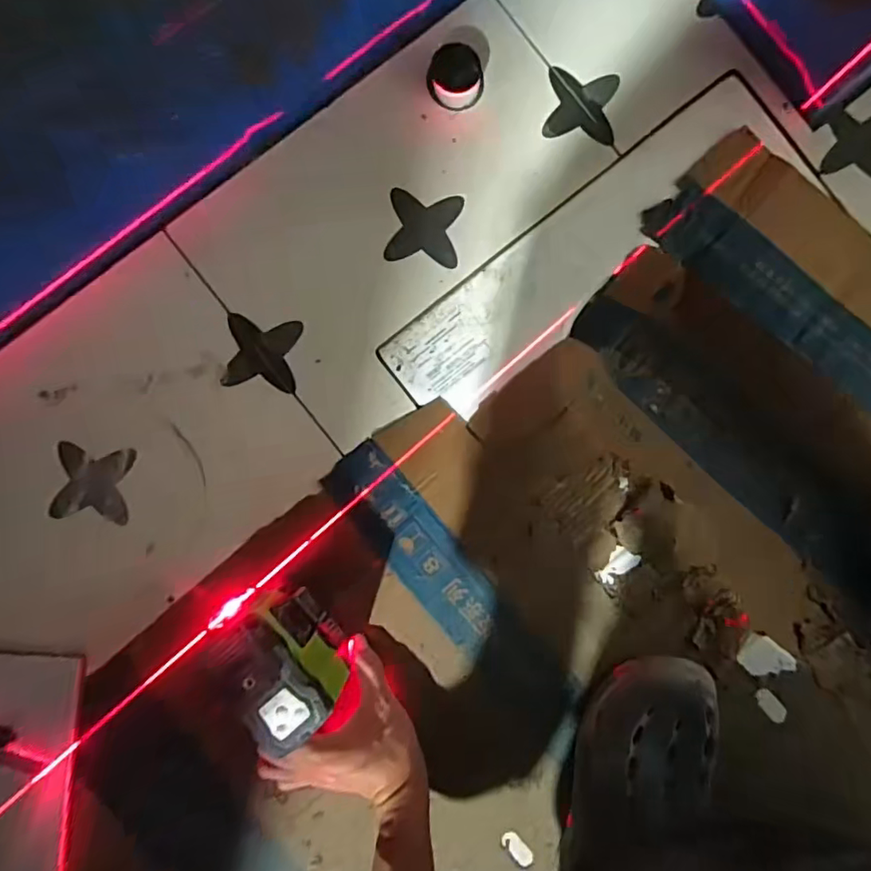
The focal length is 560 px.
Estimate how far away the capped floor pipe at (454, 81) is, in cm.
54.9
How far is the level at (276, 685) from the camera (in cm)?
47.8
